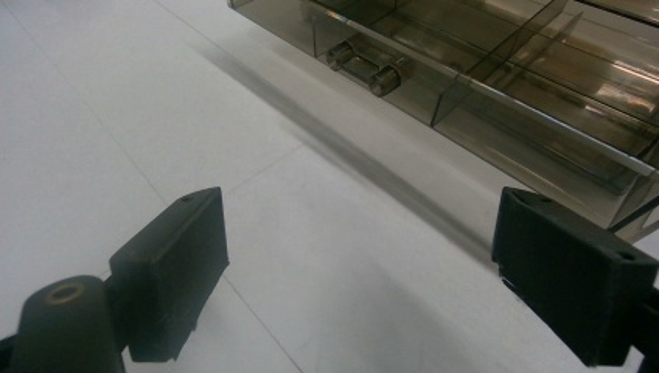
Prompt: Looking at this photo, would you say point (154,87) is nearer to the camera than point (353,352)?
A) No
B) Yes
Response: A) No

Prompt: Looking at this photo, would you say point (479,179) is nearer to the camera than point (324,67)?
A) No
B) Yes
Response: B) Yes

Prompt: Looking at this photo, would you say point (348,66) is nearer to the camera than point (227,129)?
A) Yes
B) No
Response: A) Yes

